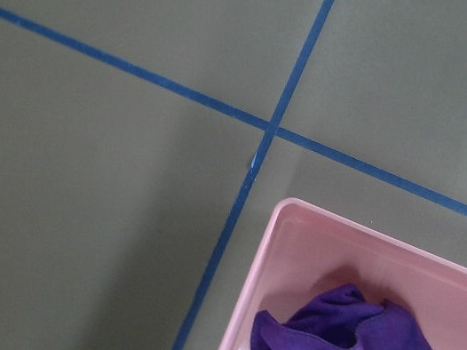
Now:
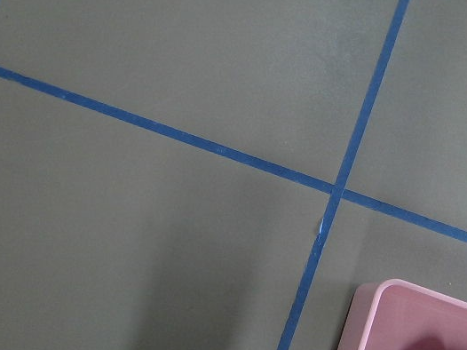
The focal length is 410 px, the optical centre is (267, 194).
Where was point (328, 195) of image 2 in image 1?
[263, 132]
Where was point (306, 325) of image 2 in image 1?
[232, 251]
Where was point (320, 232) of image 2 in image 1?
[253, 166]
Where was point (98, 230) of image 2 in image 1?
[43, 152]
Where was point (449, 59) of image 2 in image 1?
[392, 6]
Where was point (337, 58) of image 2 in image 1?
out of view
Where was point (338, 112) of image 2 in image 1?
[279, 52]
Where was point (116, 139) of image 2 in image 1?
[65, 66]
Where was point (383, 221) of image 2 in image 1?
[313, 159]
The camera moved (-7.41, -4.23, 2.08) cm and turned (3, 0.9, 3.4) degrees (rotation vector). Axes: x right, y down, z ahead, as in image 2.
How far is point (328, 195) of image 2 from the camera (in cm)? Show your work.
In image 1: (263, 132)
Lens distortion: small
Without the rotation = (263, 132) rotated by (-3, -0.9, -3.4) degrees = (254, 154)
Parallax in x = 254 − 328 = -74 px
Pixels from centre = 254 − 267 = -13 px
Depth = (focal length × move right − pixels from centre × move ahead) ÷ parallax = (410 × (-7.41) − (-13) × 2.08) ÷ (-74) = (-3038.1 − (-27.04)) ÷ (-74) = -3011.06 ÷ (-74) = 40.7 cm
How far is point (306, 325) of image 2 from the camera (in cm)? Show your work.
In image 1: (232, 251)
Lens distortion: small
Without the rotation = (232, 251) rotated by (-3, -0.9, -3.4) degrees = (229, 275)
Parallax in x = 229 − 306 = -77 px
Pixels from centre = 229 − 267 = -38 px
Depth = (focal length × move right − pixels from centre × move ahead) ÷ parallax = (410 × (-7.41) − (-38) × 2.08) ÷ (-77) = (-3038.1 − (-79.04)) ÷ (-77) = -2959.06 ÷ (-77) = 38.4 cm
